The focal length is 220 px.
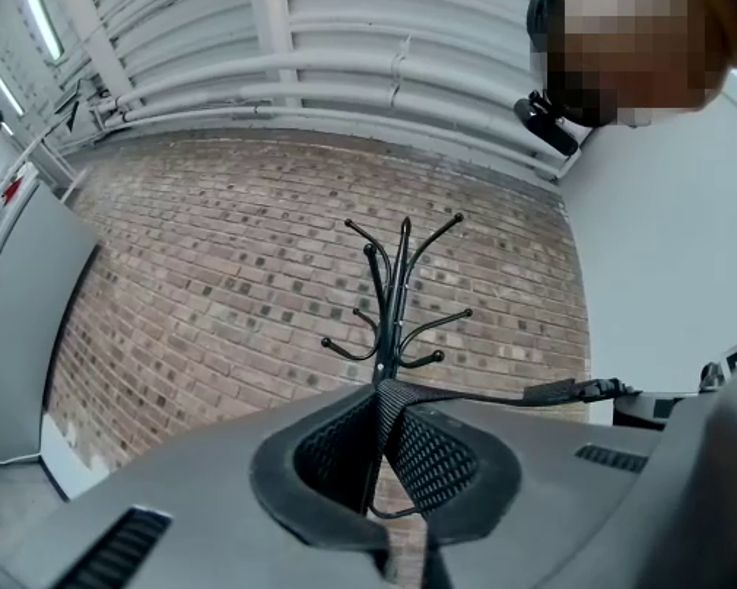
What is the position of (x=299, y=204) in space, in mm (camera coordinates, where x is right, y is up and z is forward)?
(-311, 402, 923)

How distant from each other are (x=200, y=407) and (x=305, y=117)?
1.618m

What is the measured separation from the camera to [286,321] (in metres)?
0.747

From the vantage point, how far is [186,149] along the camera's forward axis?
1.091 meters

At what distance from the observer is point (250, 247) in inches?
33.13

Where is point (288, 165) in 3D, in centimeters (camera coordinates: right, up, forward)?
(-42.8, 67.5, 101.6)

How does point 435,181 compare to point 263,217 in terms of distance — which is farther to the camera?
point 435,181

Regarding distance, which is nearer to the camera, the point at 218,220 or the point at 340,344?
the point at 340,344

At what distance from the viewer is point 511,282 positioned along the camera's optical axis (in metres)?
0.833

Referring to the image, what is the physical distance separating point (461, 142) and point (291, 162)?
37.19 inches

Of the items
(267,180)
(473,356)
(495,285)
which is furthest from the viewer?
(267,180)

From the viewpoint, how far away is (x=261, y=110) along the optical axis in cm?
99.3

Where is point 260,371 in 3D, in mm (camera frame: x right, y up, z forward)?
(-362, -260, 687)

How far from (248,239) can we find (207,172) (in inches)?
25.03

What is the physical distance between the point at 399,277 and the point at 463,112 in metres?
0.969

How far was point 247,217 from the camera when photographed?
89.1 cm

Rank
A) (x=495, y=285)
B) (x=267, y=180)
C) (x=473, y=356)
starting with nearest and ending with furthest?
(x=473, y=356)
(x=495, y=285)
(x=267, y=180)

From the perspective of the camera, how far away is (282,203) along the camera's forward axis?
3.031 ft

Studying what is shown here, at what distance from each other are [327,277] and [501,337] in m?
0.694

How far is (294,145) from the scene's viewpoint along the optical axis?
1083 millimetres

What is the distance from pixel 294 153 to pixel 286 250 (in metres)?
0.643

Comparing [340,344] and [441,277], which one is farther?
[441,277]

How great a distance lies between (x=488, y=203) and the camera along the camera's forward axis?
0.983 meters
